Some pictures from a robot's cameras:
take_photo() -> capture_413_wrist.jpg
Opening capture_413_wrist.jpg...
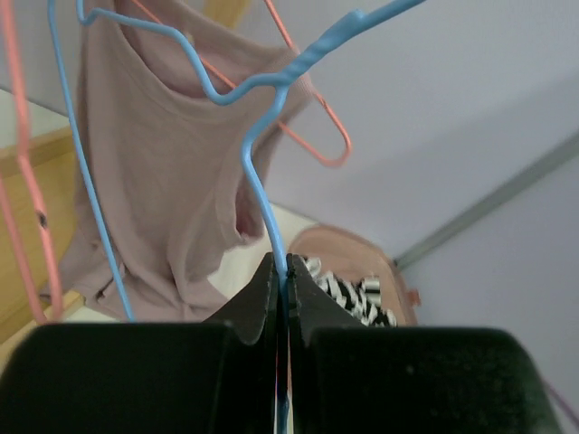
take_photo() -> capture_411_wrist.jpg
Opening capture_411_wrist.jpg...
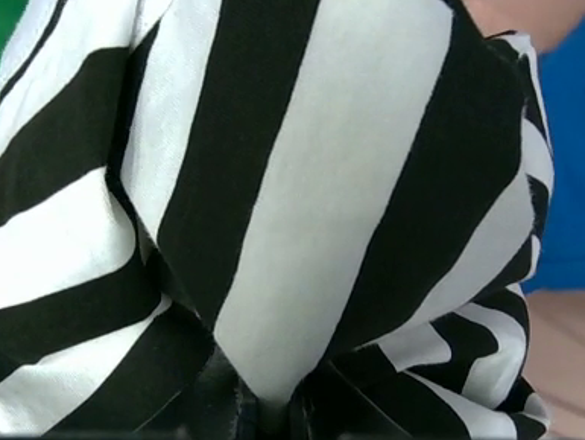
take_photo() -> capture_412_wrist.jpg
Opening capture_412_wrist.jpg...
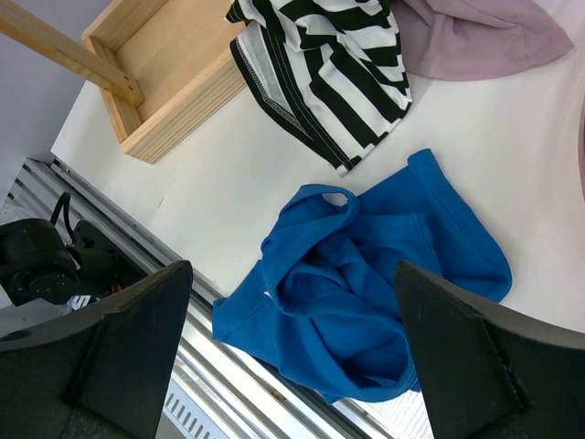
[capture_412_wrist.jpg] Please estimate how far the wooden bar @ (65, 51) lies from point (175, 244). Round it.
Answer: I'd say 0.26 metres.
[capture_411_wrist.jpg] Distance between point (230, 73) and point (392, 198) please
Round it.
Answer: 0.03 metres
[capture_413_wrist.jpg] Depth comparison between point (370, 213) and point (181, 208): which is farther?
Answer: Point (370, 213) is more distant.
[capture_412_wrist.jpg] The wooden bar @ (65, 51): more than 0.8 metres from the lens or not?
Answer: No.
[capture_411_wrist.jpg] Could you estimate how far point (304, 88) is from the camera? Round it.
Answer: Estimated at 0.08 metres.
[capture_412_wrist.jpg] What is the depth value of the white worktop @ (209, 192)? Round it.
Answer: The depth is 0.46 metres.
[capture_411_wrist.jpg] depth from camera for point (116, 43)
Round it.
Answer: I'd say 0.09 metres.
